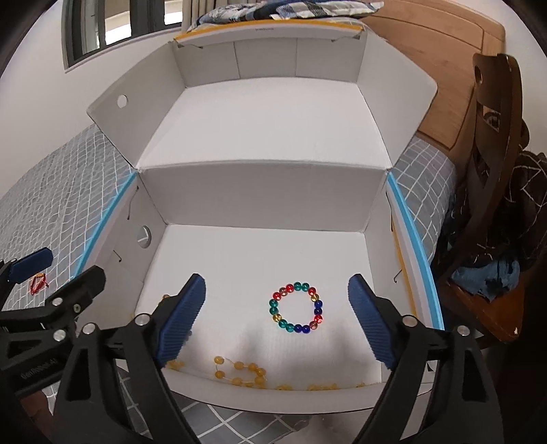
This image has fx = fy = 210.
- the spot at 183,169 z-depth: 23.5 centimetres.
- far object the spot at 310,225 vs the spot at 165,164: The spot at 310,225.
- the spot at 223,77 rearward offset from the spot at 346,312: 8.7 centimetres.
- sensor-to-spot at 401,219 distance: 18.3 centimetres.
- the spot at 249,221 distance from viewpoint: 30.3 centimetres.
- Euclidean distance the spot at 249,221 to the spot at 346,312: 18.2 centimetres.
